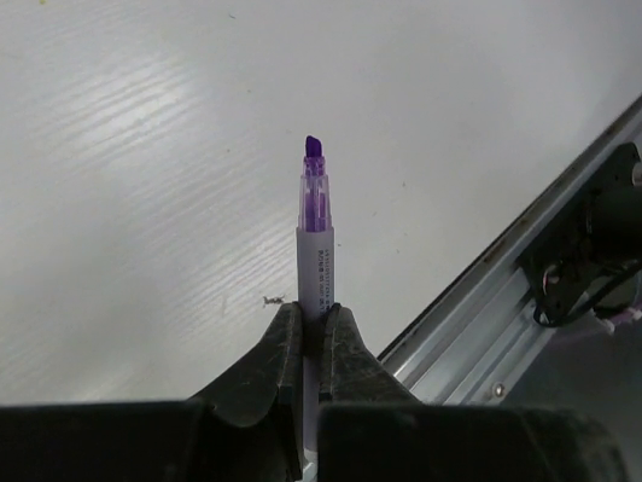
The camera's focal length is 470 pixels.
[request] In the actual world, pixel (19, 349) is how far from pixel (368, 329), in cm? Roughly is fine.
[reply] 18 cm
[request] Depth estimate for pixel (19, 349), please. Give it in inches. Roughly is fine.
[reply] 8 in
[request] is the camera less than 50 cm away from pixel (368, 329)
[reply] yes
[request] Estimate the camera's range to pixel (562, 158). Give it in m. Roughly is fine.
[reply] 0.40 m
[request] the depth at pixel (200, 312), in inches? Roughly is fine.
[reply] 9 in
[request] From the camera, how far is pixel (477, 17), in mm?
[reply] 344 mm
